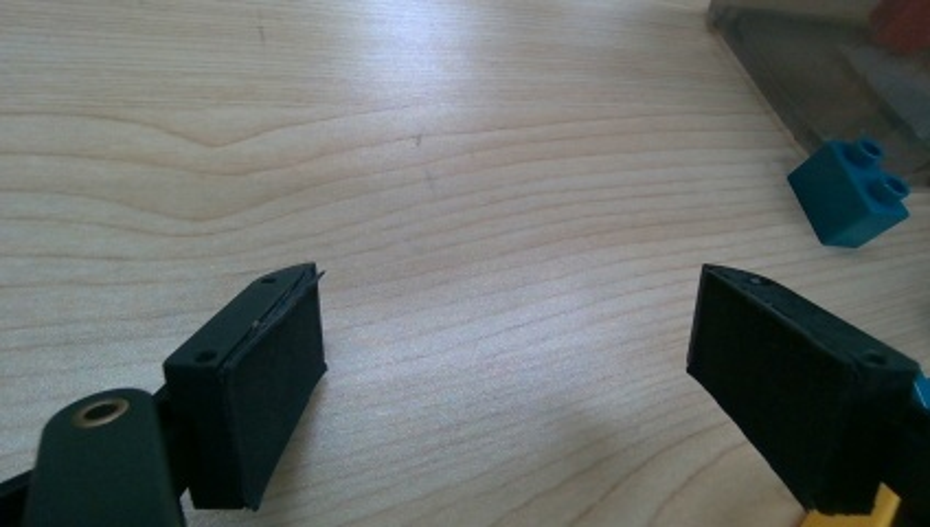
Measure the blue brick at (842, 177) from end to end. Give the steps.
Real size ≈ 3.4 cm
Opposite edges: (822, 145), (876, 233)
Apparent size = sqrt((876 - 822)^2 + (233 - 145)^2) = 103 px
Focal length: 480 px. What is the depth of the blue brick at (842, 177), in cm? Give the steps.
Depth = focal length * real size / apparent size = 480 * 3.4 / 103 = 15.8 cm
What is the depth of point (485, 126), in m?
0.156
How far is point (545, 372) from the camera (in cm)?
11.5
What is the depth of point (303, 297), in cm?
7.9
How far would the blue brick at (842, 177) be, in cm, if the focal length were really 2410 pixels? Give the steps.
Depth = focal length * real size / apparent size = 2410 * 3.4 / 103 = 79.6 cm
